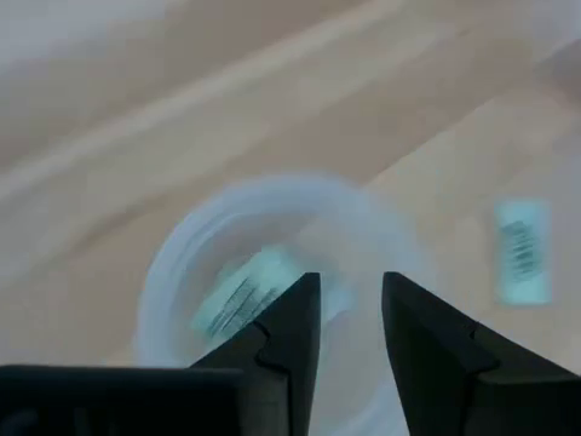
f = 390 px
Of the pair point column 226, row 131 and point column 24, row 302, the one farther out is point column 226, row 131.
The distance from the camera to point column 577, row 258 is 0.23 meters.
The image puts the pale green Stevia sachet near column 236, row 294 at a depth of 0.19 meters.
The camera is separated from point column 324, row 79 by 0.22 meters.
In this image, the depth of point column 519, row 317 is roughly 0.22 meters.
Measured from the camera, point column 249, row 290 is 0.19 meters away.
